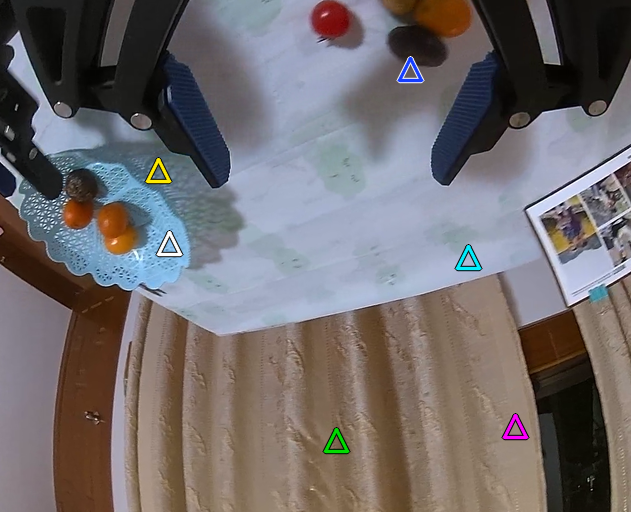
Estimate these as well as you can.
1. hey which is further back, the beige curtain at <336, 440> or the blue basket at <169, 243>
the beige curtain
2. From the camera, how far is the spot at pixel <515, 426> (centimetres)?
42.5cm
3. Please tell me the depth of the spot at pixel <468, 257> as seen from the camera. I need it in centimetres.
40.2cm
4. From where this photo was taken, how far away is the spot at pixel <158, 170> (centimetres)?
26.2cm
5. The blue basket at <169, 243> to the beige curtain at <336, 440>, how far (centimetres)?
57.2cm
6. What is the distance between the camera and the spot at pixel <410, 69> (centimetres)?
19.6cm
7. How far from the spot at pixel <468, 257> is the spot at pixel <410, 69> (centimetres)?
29.5cm
